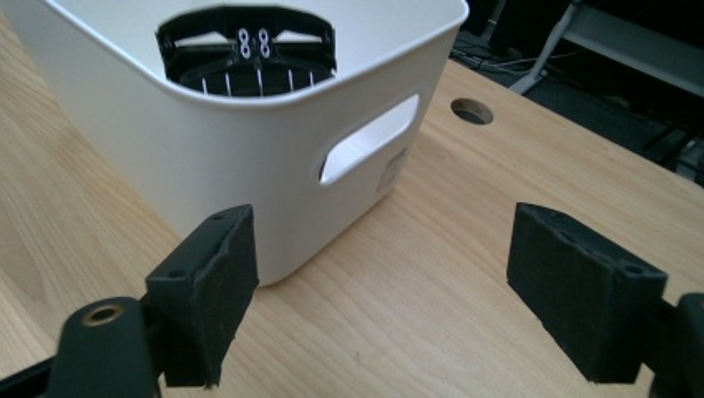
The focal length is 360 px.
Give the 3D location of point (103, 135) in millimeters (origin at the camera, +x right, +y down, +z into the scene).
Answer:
(-152, -39, 220)

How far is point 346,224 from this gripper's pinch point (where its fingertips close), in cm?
13.6

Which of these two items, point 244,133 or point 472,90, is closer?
point 244,133

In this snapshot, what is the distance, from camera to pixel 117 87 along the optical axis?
0.476ft

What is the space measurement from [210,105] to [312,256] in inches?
5.62

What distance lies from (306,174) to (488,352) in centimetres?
16.6

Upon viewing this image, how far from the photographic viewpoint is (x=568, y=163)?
365 mm

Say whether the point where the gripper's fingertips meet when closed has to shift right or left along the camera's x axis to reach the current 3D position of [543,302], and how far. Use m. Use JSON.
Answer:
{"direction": "right", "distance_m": 0.035}

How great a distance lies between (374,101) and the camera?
0.525ft

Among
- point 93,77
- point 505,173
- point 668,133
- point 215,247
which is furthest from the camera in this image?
point 668,133

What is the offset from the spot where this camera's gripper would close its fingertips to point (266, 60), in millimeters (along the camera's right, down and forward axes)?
(-39, -56, 16)

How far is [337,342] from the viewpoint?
0.216 metres

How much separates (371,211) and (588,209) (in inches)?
8.01

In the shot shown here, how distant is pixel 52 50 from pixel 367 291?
22.2 centimetres

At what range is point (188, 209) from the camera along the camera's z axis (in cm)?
18.0

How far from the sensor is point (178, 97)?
0.113 m

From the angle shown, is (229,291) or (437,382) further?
(437,382)

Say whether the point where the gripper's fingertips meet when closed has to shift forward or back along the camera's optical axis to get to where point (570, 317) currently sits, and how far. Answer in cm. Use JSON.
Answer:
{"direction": "back", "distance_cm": 3.9}

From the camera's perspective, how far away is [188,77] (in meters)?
0.124

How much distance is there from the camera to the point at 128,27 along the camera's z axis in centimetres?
29.2

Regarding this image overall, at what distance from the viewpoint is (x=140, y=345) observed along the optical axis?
5.2cm

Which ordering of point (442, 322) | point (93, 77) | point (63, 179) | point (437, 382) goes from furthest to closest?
point (63, 179), point (442, 322), point (437, 382), point (93, 77)

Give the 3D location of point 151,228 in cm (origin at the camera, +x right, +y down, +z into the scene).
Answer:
(-13.7, 2.0, 24.7)

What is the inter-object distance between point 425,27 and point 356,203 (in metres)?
0.120

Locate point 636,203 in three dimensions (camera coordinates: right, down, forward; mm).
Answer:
(271, 4, 341)

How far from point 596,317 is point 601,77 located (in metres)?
2.239

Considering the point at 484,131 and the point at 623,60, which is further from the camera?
the point at 623,60
